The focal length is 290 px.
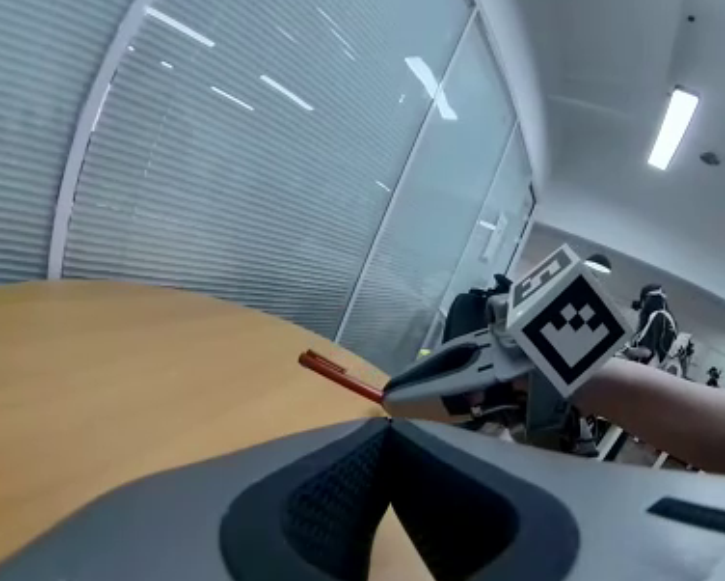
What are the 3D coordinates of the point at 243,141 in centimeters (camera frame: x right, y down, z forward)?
(-33.7, -41.0, 73.8)

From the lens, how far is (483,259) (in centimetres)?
257.6

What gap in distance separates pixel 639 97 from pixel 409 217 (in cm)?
291.7

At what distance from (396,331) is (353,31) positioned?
157.0cm

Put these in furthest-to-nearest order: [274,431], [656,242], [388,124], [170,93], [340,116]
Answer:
[656,242], [388,124], [340,116], [170,93], [274,431]

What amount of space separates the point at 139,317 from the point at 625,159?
15.462 ft

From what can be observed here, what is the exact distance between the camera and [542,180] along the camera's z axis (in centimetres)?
304.9

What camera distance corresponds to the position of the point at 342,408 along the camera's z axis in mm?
540

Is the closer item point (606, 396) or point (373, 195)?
point (606, 396)

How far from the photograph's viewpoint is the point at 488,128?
165.8 cm

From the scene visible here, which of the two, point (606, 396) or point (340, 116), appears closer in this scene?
point (606, 396)

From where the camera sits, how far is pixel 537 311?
160mm

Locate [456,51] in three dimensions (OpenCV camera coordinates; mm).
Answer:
(434, -1171, 1127)

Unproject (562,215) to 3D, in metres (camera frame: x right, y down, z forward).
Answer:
(2.622, -0.991, 3.265)

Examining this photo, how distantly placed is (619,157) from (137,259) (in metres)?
4.682

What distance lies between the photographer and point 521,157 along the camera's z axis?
7.625 ft

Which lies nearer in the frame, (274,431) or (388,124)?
(274,431)

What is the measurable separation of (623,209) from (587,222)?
21.40 inches

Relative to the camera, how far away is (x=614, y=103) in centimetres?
208.0

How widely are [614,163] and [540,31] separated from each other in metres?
2.320

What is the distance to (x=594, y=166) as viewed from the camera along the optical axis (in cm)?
302.6

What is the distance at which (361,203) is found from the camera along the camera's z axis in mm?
1168

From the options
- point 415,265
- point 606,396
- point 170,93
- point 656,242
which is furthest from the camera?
point 656,242
